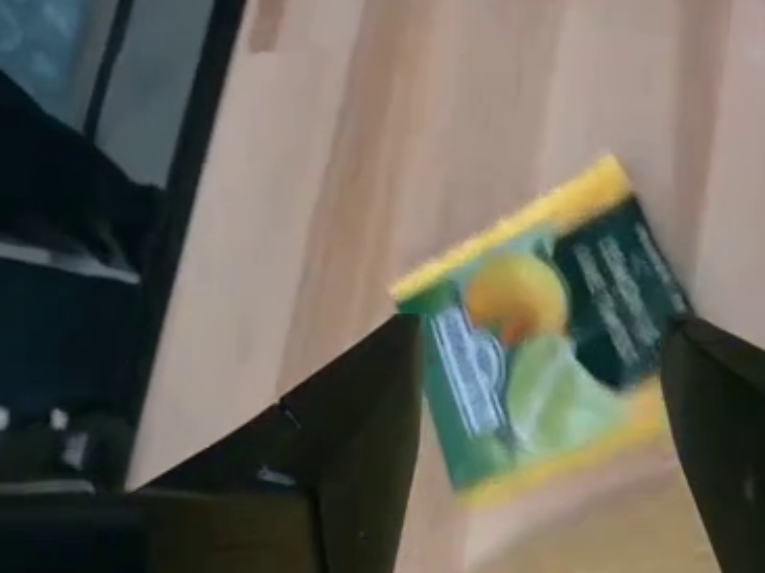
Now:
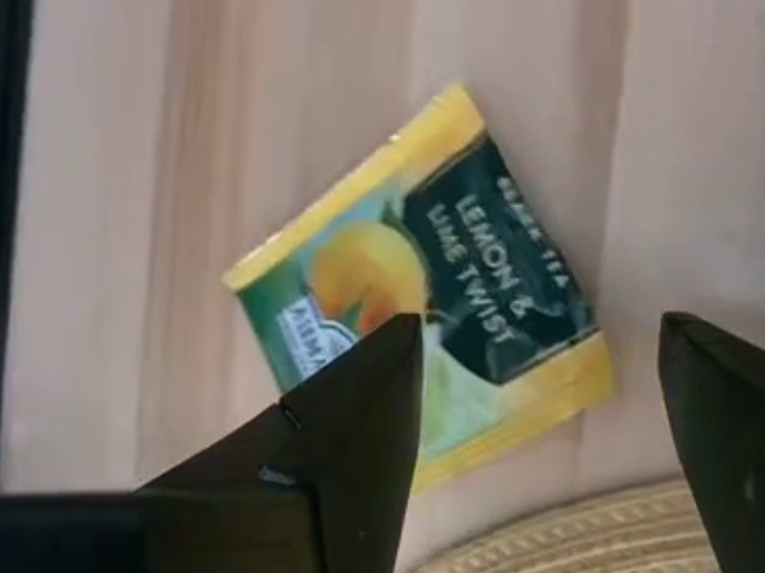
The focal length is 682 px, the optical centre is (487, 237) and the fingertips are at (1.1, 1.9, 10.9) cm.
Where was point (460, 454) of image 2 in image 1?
[579, 455]
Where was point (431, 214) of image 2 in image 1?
[577, 251]
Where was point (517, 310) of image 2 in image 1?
[640, 331]
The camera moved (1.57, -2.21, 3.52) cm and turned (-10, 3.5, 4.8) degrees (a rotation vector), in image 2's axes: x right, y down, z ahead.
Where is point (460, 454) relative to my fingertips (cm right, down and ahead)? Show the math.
Same point in image 1: (579, 455)
Lens distortion: small
Without the rotation = (579, 455) rotated by (10, -3.5, -4.8) degrees = (546, 322)
Parallax in y = 322 - 454 = -132 px
Pixels from centre = 322 - 237 = 85 px
Depth = (focal length * move down - pixels from centre * move ahead) / parallax = (682 * (-2.21) - 85 * 3.52) / (-132) = (-1507.22 - 299.2) / (-132) = -1806.42 / (-132) = 13.7 cm
Right of the camera = (x - centre x) * depth / focal length = (460 - 487) * 13.7 / 682 = -0.5 cm
Down from the camera = (y - centre y) * depth / focal length = (454 - 237) * 13.7 / 682 = 4.4 cm
Offset = (right, down, depth) - fingertips = (-0.5, 4.4, 13.7) - (1.1, 1.9, 10.9) = (-1.6, 2.5, 2.8) cm
Is that point where the fingertips would close? no
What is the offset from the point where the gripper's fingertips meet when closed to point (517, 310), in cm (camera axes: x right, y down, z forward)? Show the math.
Same point in image 1: (640, 331)
Lens distortion: small
Without the rotation = (640, 331) rotated by (10, -3.5, -4.8) degrees = (598, 200)
Parallax in y = 200 - 310 = -110 px
Pixels from centre = 200 - 237 = -37 px
Depth = (focal length * move down - pixels from centre * move ahead) / parallax = (682 * (-2.21) - (-37) * 3.52) / (-110) = (-1507.22 - (-130.24)) / (-110) = -1376.98 / (-110) = 12.5 cm
Right of the camera = (x - centre x) * depth / focal length = (517 - 487) * 12.5 / 682 = 0.5 cm
Down from the camera = (y - centre y) * depth / focal length = (310 - 237) * 12.5 / 682 = 1.3 cm
Offset = (right, down, depth) - fingertips = (0.5, 1.3, 12.5) - (1.1, 1.9, 10.9) = (-0.6, -0.6, 1.6) cm
Is that point where the fingertips would close? no
